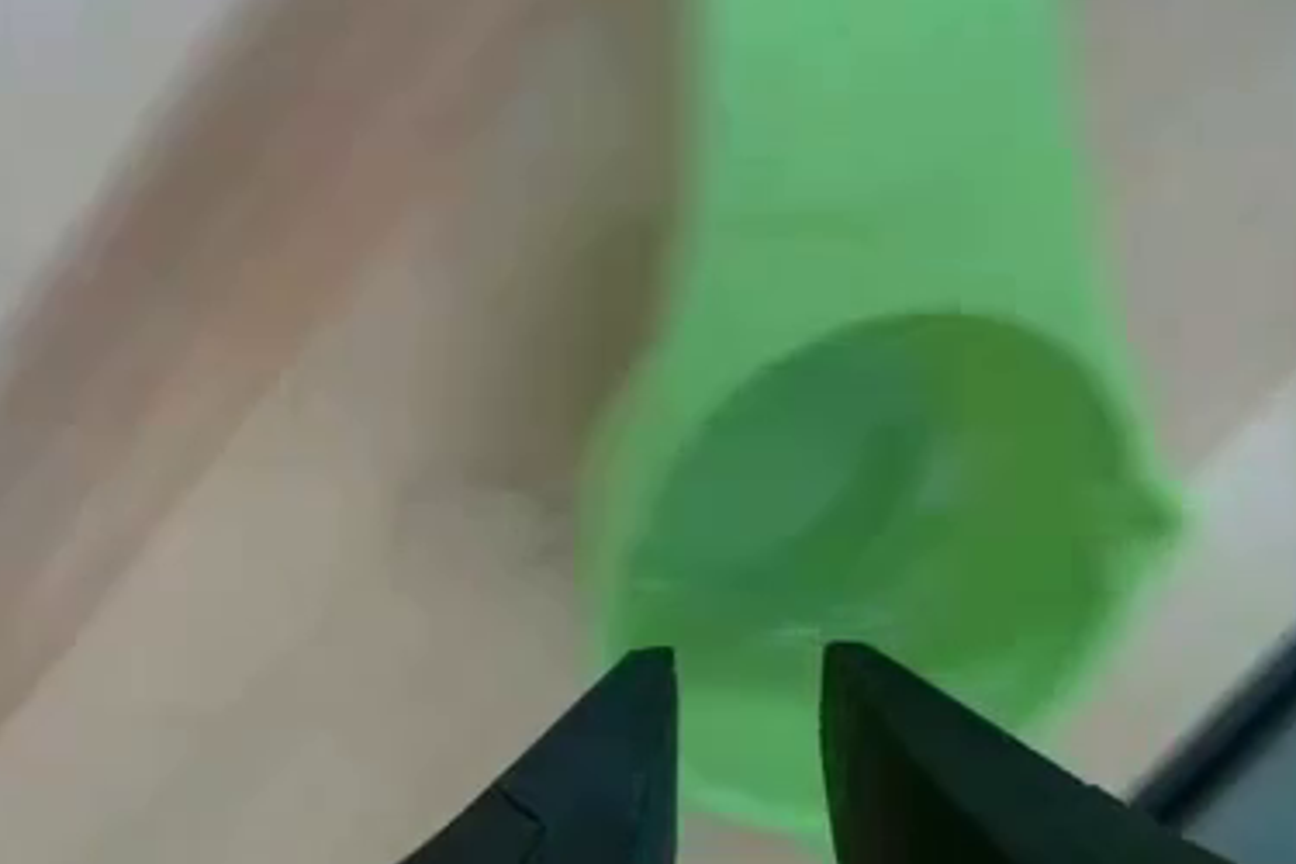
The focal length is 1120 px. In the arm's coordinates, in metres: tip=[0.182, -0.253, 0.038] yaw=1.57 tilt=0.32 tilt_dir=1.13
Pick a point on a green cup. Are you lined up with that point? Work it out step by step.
Green cup: at (879, 478)
Spot straight below the gripper: (662, 570)
Error right in the picture ≈ 0.026 m
Error up in the picture ≈ 0.009 m
Picture right, in the arm's axes = (cos(yaw), sin(yaw)) = (cos(1.57), sin(1.57)) = (0.001, 1.000)
Picture up, in the arm's axes = (-sin(yaw), cos(yaw)) = (-1.000, 0.001)
Move = error right × picture right + error up × picture up = 0.026 × (0.001, 1.000) + 0.009 × (-1.000, 0.001) = (-0.009, 0.026) m
Goal = tip + move = (0.182, -0.253) + (-0.009, 0.026) = (0.173, -0.227) m
Distance to move = √((-0.009)² + 0.026²) = 0.028 m
Lined up (within 0.02 m)? 0.028 ≥ 0.02, so no
